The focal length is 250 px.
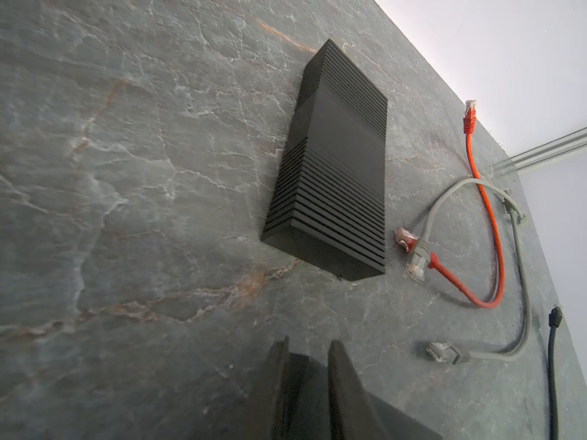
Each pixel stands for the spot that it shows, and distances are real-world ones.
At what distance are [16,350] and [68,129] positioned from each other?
70 mm

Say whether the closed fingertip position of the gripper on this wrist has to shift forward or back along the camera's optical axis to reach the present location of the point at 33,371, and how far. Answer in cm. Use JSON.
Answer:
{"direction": "back", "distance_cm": 1.9}

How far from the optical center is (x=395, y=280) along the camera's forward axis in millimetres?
185

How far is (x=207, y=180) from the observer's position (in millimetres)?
121

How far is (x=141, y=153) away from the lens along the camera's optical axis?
0.355 ft

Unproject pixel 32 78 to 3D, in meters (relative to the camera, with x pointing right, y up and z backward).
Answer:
(-0.095, 0.048, -0.094)

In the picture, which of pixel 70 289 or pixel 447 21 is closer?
pixel 70 289

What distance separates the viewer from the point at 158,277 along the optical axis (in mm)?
99

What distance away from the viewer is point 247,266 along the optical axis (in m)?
0.122

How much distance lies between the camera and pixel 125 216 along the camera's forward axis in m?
0.099

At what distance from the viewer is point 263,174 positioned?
0.464 ft

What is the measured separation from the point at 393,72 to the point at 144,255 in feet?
1.050

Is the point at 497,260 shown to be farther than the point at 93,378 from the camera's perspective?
Yes

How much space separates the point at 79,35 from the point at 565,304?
31.86 inches

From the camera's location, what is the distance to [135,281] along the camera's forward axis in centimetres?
9.5

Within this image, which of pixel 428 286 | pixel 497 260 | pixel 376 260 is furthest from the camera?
pixel 497 260

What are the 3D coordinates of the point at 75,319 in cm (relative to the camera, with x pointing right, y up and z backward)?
(-7.0, -3.0, -8.4)

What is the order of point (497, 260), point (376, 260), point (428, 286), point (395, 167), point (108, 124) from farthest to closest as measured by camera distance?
point (497, 260)
point (395, 167)
point (428, 286)
point (376, 260)
point (108, 124)

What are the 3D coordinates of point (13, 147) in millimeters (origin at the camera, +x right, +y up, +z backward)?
(-93, 23, -86)

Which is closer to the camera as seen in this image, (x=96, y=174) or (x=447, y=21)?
(x=96, y=174)

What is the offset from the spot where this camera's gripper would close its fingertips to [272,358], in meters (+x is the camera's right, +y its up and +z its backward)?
(-0.011, 0.005, 0.009)

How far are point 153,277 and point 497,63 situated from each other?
0.593m

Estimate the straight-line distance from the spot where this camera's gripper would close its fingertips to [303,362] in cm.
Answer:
3.1

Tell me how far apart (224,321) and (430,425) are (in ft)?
0.528

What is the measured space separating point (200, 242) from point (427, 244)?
163 mm

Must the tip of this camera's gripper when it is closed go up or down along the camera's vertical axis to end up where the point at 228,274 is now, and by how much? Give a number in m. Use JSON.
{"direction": "up", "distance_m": 0.027}

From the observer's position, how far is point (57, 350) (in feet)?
0.261
